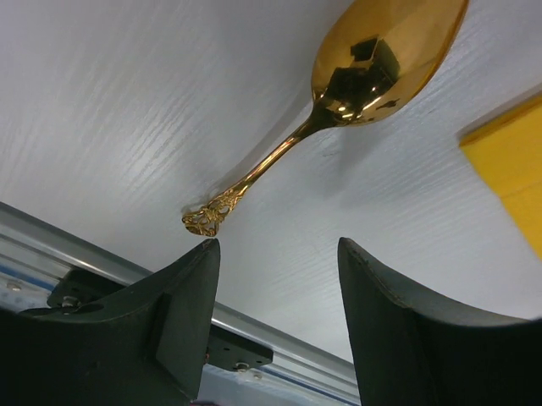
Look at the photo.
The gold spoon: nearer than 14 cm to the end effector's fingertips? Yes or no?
yes
